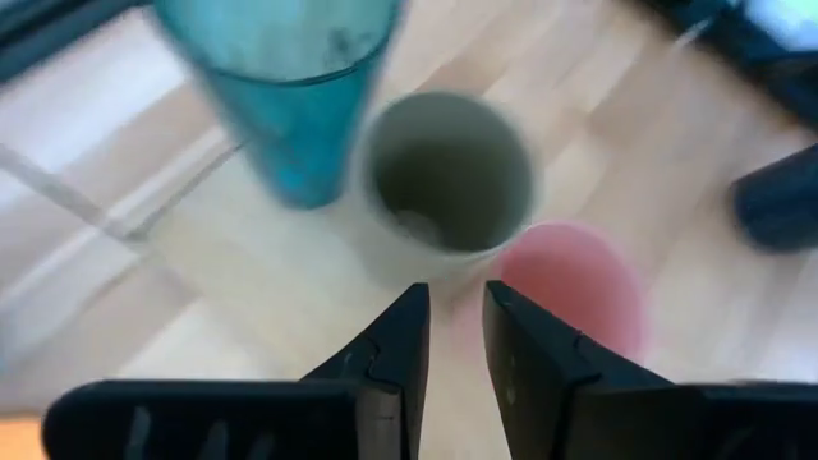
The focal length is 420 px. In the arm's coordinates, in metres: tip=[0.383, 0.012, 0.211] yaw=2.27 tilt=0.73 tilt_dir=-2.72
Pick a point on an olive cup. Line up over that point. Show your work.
Olive cup: pixel (447, 179)
Where the gripper would land: (360, 357)
Error right in the picture ~ 0.033 m
Error up in the picture ~ 0.091 m
Picture right, in the arm's axes = (cos(yaw), sin(yaw)) = (cos(2.27), sin(2.27)) = (-0.644, 0.765)
Picture up, in the arm's axes = (-sin(yaw), cos(yaw)) = (-0.765, -0.644)
Move = error right * picture right + error up * picture up = 0.033 * (-0.644, 0.765) + 0.091 * (-0.765, -0.644) = (-0.091, -0.033) m
Target = tip + move = (0.383, 0.012) + (-0.091, -0.033) = (0.292, -0.021) m
Distance to move = sqrt((-0.091)**2 + (-0.033)**2) = 0.097 m
Lined up to begin with (within 0.02 m)? 0.097 >= 0.02, so no
